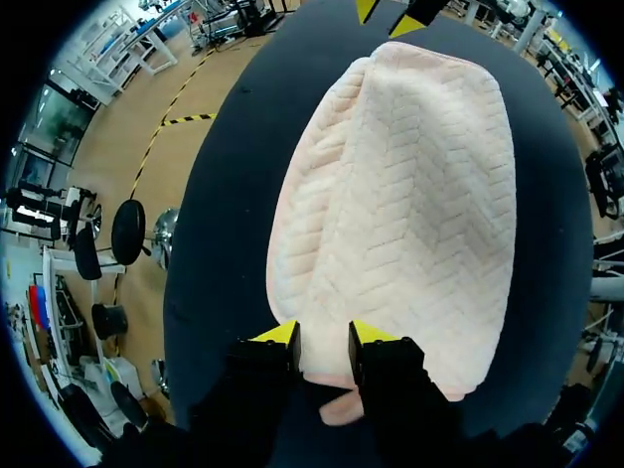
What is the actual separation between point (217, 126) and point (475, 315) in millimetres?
317

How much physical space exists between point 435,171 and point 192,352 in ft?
0.940

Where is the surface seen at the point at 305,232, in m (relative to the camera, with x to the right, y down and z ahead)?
(-0.005, -0.001, 0.159)

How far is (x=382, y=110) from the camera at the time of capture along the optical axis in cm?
16.5

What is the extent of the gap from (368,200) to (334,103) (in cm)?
10.5

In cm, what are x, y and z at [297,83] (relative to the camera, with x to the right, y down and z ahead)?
(-1.9, -17.4, 19.9)

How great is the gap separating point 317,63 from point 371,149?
0.156 meters

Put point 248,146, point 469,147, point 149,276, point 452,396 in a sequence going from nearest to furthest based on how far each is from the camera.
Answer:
point 452,396 → point 469,147 → point 248,146 → point 149,276

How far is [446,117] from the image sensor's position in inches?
5.61

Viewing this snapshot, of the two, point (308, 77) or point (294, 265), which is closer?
point (294, 265)

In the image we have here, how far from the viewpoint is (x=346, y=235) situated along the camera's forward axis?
15.5cm

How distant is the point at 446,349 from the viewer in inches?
4.76

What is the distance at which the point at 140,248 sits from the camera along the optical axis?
65.1 centimetres

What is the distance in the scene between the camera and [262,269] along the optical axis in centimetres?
17.0

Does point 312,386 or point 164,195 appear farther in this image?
point 164,195

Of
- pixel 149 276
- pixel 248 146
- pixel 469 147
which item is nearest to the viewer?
pixel 469 147

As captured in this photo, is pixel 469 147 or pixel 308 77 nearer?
pixel 469 147

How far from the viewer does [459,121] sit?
138mm

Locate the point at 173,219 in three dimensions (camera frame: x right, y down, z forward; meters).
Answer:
(-0.727, -0.083, 0.931)

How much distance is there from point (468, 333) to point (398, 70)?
25.4 centimetres

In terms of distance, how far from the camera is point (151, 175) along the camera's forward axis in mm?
1059

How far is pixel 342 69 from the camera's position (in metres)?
0.196

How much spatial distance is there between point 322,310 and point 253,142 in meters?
0.168
